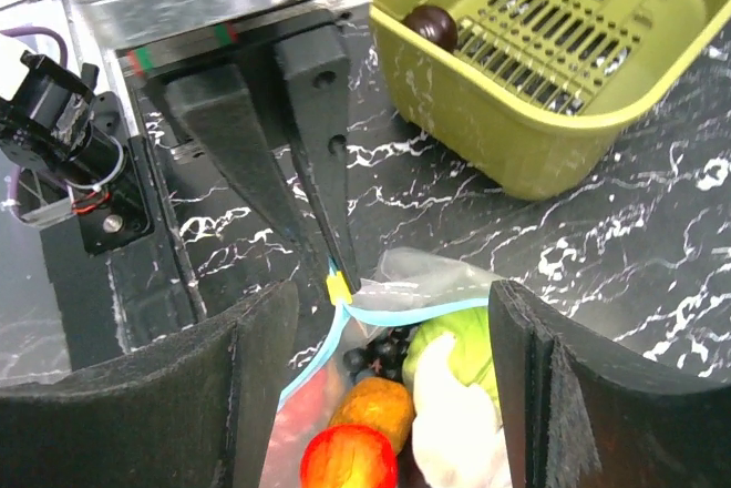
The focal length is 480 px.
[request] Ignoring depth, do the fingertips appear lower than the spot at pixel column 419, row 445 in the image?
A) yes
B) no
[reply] B
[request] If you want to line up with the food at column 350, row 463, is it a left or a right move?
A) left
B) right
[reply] A
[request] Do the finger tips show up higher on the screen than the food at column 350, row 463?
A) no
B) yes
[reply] B
